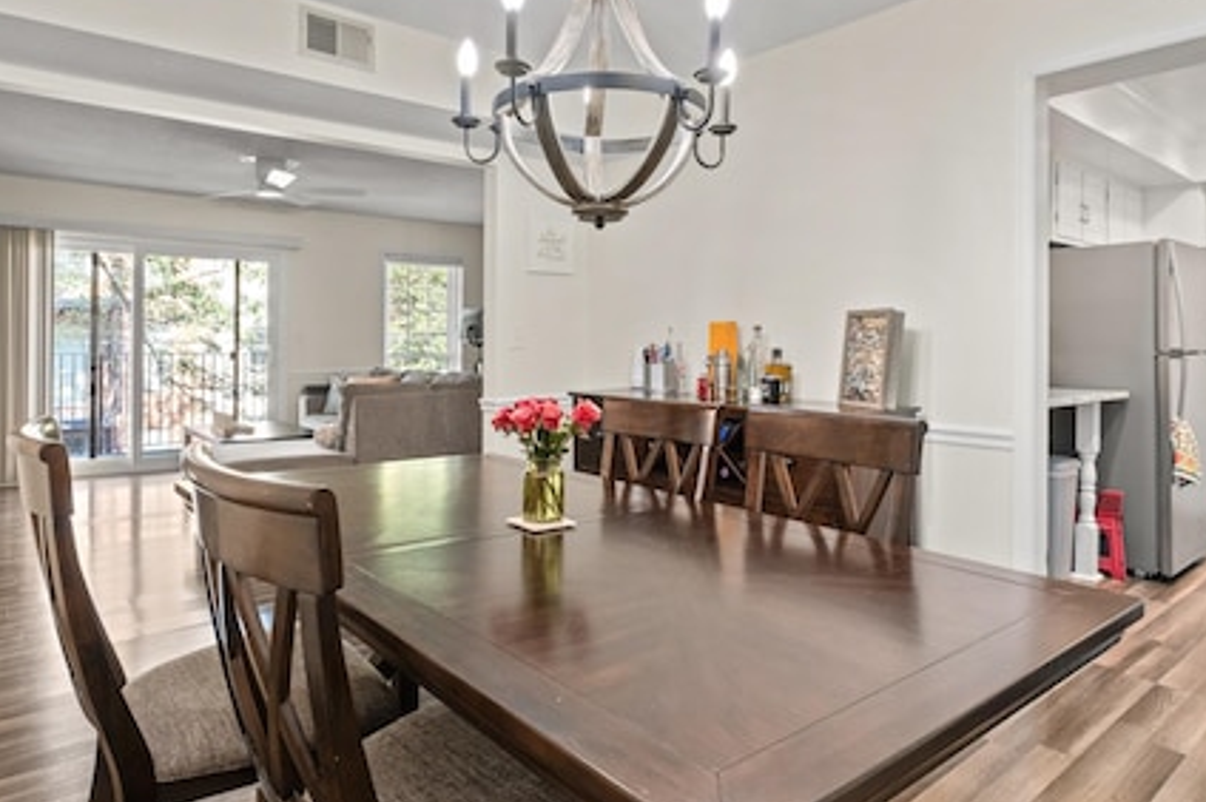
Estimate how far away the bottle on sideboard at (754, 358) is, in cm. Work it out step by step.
Opposite edges: (757, 323), (749, 403)
Physical size ≈ 36.3 cm
Size in pixels = √((757 - 749)² + (403 - 323)²) = 80 px
Focal length ≈ 780 px
Depth = focal length × physical size / size in pixels = 780 × 36.3 / 80 = 353.9 cm
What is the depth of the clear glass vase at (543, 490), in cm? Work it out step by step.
Opposite edges: (545, 457), (544, 524)
Physical size ≈ 15.5 cm
Size in pixels = √((545 - 544)² + (524 - 457)²) = 67 px
Depth = focal length × physical size / size in pixels = 780 × 15.5 / 67 = 180.4 cm
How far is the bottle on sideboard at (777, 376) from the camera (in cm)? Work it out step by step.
Opposite edges: (779, 348), (776, 404)
Physical size ≈ 24.3 cm
Size in pixels = √((779 - 776)² + (404 - 348)²) = 56 px
Depth = focal length × physical size / size in pixels = 780 × 24.3 / 56 = 338.5 cm
